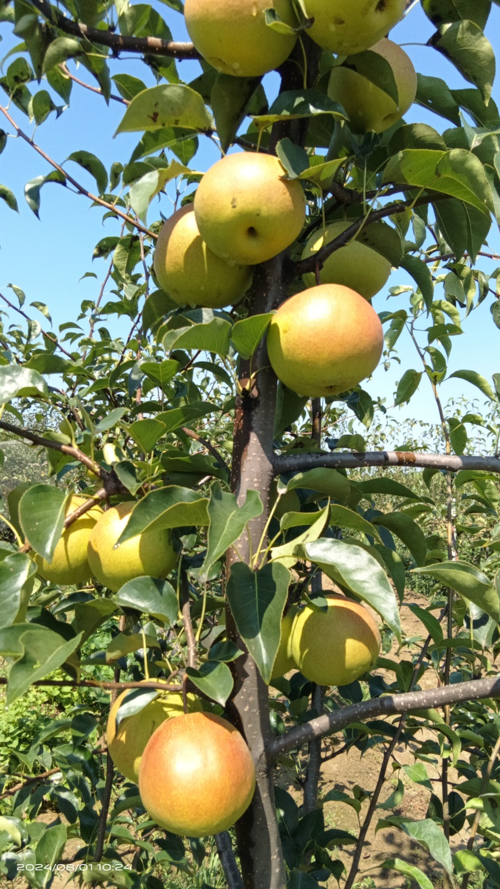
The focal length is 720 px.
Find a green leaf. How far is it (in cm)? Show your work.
Location: (259, 610)
Endpoints: (255, 571), (265, 682)
Size in the image = sqrt((265 - 255)^2 + (682 - 571)^2) = 111 px
True size ≈ 7.2 cm
Distance = focal length * true size / size in the image = 720 * 7.2 / 111 = 46.7 cm
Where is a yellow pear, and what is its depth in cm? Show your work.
Location: (196, 775)
Endpoints: (190, 836), (202, 713)
Size in the image = sqrt((202 - 190)^2 + (836 - 713)^2) = 124 px
True size ≈ 8.0 cm
Distance = focal length * true size / size in the image = 720 * 8.0 / 124 = 46.5 cm
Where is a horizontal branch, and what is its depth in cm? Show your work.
Location: (355, 229)
Endpoints: (295, 269), (446, 195)
Size in the image = sqrt((446 - 295)^2 + (269 - 195)^2) = 168 px
True size ≈ 12.7 cm
Distance = focal length * true size / size in the image = 720 * 12.7 / 168 = 54.4 cm
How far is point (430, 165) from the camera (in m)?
0.51
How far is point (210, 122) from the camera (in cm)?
55.8
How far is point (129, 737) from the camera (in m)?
0.55
